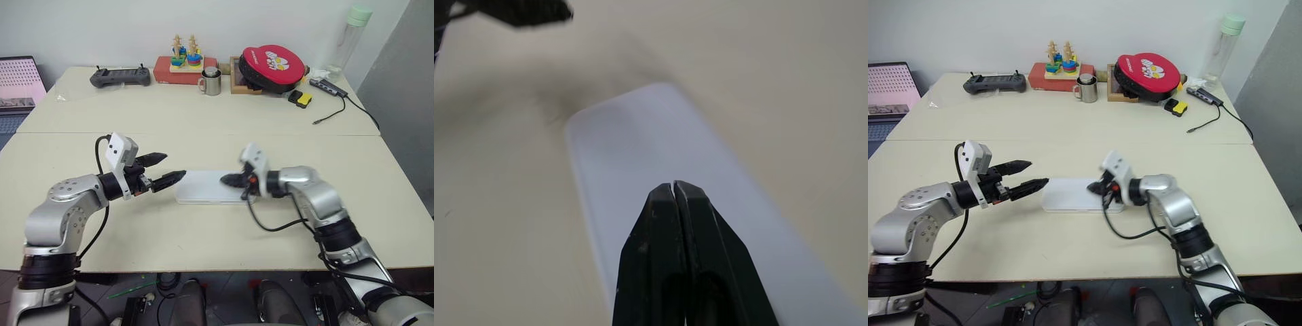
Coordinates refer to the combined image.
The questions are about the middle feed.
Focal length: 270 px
> What distance separates the spot at (565, 119) from the camera? [centimetres] Roughly is fine. Answer in JSON.
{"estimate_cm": 22}
> What distance separates the spot at (658, 246) from the camera? [centimetres] Roughly is fine. Answer in JSON.
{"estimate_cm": 6}
> What distance separates the spot at (699, 232) from the camera? [centimetres] Roughly is fine. Answer in JSON.
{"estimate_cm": 7}
